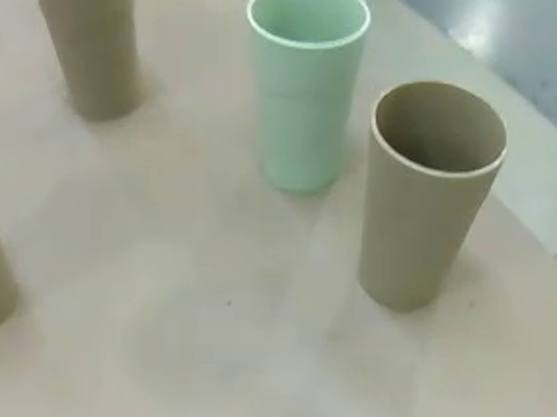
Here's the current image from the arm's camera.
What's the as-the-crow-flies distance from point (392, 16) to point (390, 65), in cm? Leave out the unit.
28.5
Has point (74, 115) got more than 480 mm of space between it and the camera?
Yep
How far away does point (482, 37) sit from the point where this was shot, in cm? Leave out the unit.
226.4
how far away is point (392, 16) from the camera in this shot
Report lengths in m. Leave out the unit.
2.318
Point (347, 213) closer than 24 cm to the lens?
Nope
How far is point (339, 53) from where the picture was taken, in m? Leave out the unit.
0.472
